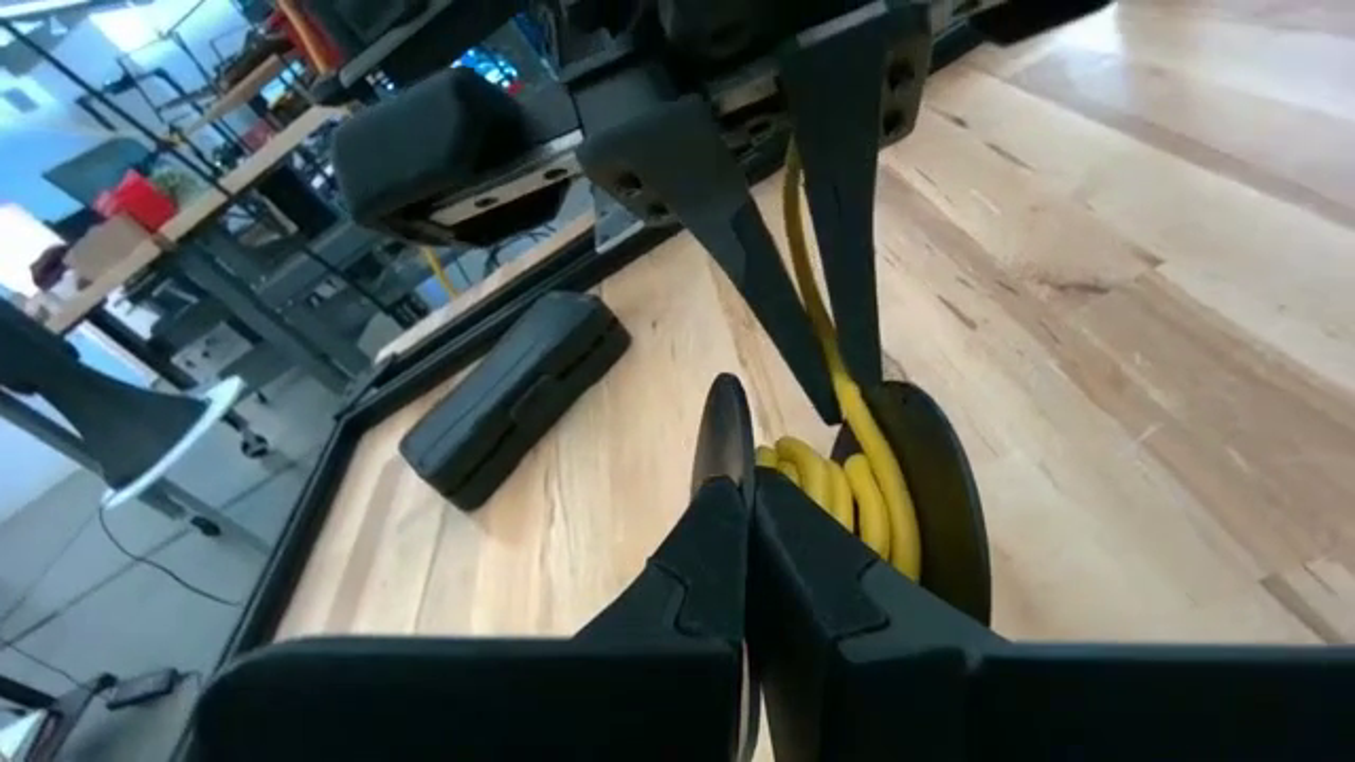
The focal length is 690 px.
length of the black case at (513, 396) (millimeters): 153
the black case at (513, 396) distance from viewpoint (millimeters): 423
